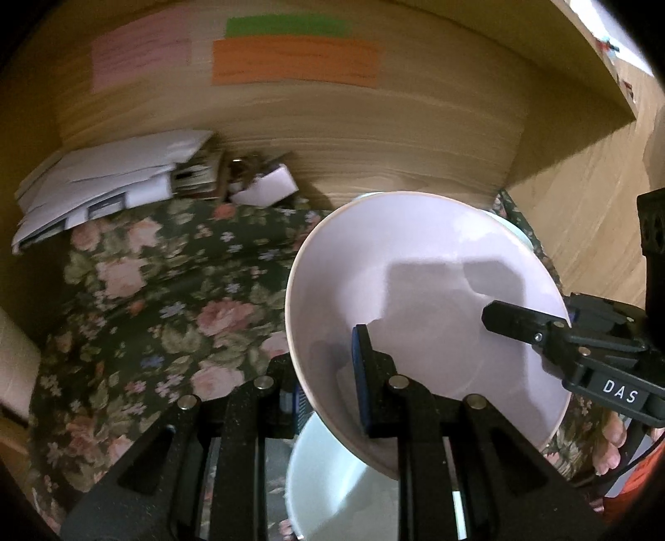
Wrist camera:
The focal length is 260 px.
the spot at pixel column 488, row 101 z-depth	11 inches
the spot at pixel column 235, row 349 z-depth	8 inches
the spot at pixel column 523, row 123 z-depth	12 inches
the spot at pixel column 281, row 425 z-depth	3 inches
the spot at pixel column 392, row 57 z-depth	9 inches
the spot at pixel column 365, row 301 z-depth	6 inches
